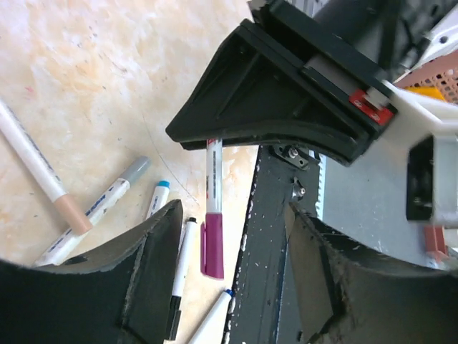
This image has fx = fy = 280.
Please say distance from gripper finger tip until the purple cap located at (212, 263). [metres]
Close to 0.046m.
Moving forward 0.04m along where it's aimed, does the hand stay short of the white pen located at (11, 127)?
yep
Right or left: which way to slide the gripper toward the white pen located at (11, 127)?
Should be left.
